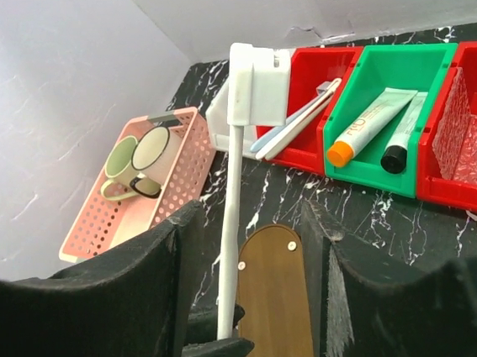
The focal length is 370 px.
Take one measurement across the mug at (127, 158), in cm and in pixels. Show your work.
Actual span ≈ 11.7 cm
Edge pixels: (126, 136), (130, 196)
Span in the image = √((130 − 126)² + (196 − 136)²) = 60 px
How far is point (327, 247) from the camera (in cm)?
9.2
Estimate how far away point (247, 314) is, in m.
0.438
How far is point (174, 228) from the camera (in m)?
0.106
